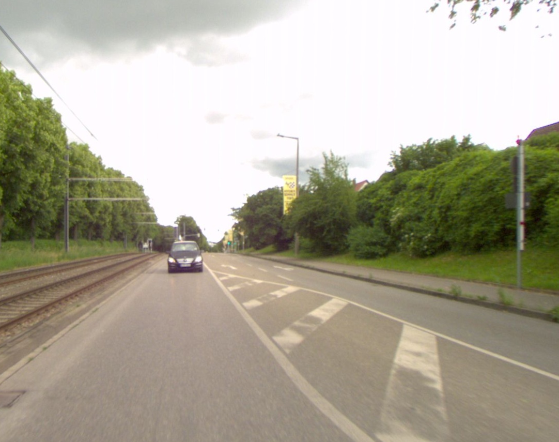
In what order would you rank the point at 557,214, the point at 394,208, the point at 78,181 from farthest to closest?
1. the point at 78,181
2. the point at 394,208
3. the point at 557,214

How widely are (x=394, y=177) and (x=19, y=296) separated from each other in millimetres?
23620

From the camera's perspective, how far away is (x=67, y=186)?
3914 cm

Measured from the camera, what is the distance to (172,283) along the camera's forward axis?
1808 centimetres

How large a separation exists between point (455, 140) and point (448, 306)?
1850 cm

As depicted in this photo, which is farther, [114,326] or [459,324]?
[459,324]

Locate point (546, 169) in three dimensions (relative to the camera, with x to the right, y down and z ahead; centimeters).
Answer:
(930, -177, 1975)

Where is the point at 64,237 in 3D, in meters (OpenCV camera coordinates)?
(-25.35, 1.90, 51.36)

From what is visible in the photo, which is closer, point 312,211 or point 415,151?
point 415,151

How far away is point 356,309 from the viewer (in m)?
11.9

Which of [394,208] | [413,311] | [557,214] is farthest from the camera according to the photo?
[394,208]

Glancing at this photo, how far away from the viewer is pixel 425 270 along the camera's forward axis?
21969mm

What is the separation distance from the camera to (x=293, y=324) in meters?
9.38

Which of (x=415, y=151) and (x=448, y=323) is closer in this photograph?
(x=448, y=323)

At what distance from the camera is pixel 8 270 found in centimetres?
2264

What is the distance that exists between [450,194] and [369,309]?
12.0 metres

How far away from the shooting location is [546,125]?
167 feet

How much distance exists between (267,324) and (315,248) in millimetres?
34276

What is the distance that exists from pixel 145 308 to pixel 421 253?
1659cm

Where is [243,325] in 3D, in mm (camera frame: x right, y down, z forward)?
(-775, 2072, 9307)

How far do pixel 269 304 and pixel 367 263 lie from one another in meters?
16.0

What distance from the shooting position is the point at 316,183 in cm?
3685

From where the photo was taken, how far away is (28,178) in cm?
3099
